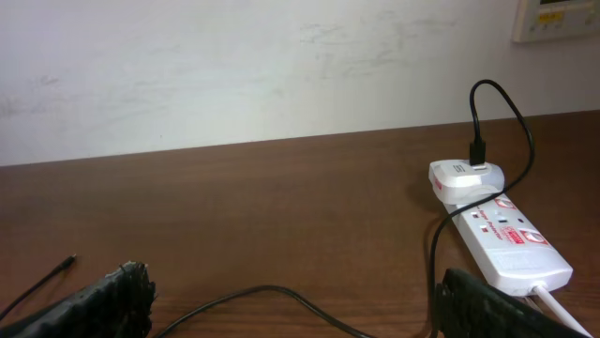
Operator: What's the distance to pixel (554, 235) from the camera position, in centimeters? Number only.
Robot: 31.5
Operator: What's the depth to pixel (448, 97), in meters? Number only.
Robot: 0.568
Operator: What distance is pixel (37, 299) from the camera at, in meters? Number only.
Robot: 0.330
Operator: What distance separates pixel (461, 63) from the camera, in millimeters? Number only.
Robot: 537
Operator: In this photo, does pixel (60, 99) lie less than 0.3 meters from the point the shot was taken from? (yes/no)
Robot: no
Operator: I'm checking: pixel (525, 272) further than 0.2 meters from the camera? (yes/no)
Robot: yes
